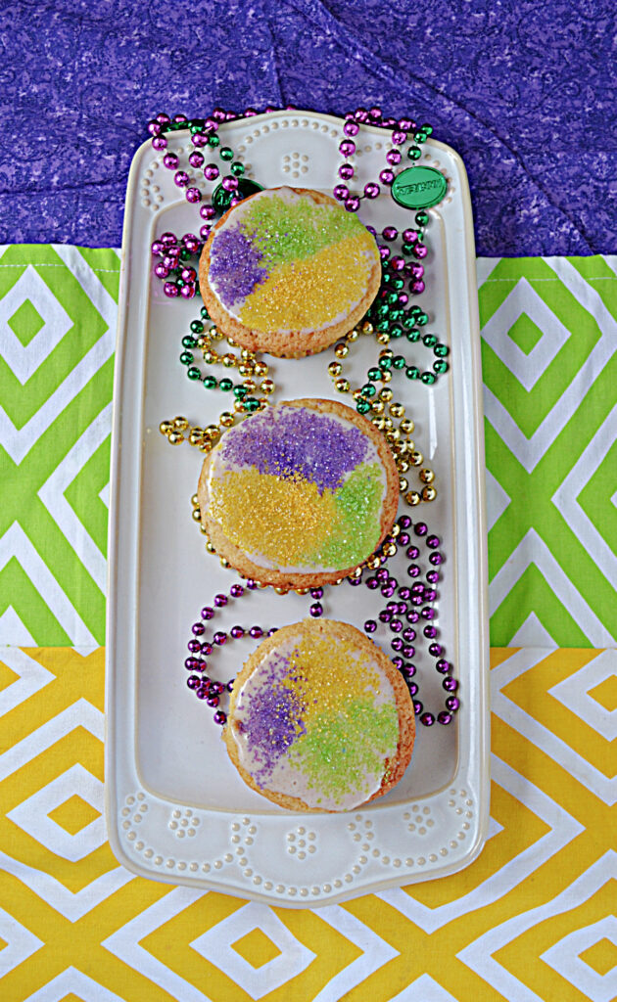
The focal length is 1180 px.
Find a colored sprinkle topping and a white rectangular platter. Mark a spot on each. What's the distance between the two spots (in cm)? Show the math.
Colored sprinkle topping: pixel (317, 721), depth ≈ 49.8 cm
White rectangular platter: pixel (177, 573), depth ≈ 53.2 cm
Offset in the image plane ≈ 8.7 cm
Depth offset = 53.2 − 49.8 = 3.4 cm
Distance = √(offset in the image plane² + depth offset²) = √(8.7² + 3.4²) = 9.3 cm
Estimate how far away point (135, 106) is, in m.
0.571
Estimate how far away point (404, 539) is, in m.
0.537
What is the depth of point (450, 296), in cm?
54.3
